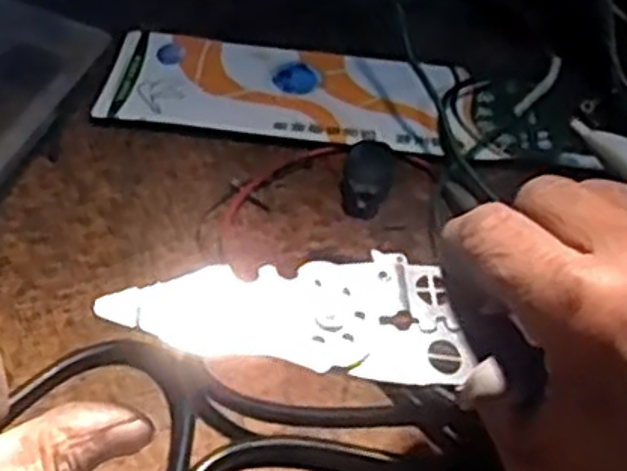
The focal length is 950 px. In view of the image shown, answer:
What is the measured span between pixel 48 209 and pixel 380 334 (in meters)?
0.226

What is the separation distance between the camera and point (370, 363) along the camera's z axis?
0.286 m

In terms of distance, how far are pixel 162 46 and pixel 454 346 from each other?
324 millimetres

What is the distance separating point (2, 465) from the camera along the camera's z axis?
10.58 inches

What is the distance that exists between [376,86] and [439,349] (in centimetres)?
27.0

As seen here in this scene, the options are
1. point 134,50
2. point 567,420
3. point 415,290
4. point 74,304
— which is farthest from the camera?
point 134,50

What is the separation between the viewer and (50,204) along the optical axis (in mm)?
459

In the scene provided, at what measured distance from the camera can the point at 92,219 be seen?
1.489 feet

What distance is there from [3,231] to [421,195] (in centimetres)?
20.6

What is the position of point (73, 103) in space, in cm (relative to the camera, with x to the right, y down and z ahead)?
(-13.3, -7.3, 51.2)

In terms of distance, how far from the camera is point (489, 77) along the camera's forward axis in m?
0.553

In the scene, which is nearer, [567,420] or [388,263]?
[567,420]

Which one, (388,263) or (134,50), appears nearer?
(388,263)

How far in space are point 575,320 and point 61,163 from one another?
304mm

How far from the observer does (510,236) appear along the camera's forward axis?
11.11 inches

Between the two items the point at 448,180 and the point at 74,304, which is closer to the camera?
the point at 74,304

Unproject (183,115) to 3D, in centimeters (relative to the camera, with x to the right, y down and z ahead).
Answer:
(-7.1, -6.5, 50.9)

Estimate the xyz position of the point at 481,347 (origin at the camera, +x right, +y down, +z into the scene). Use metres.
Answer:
(0.050, 0.034, 0.296)

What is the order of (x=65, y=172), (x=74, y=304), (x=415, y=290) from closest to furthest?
1. (x=415, y=290)
2. (x=74, y=304)
3. (x=65, y=172)

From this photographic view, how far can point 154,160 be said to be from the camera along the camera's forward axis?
486 mm

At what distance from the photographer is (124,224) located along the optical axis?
452mm

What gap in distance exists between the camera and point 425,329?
11.72 inches

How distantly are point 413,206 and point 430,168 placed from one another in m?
0.029
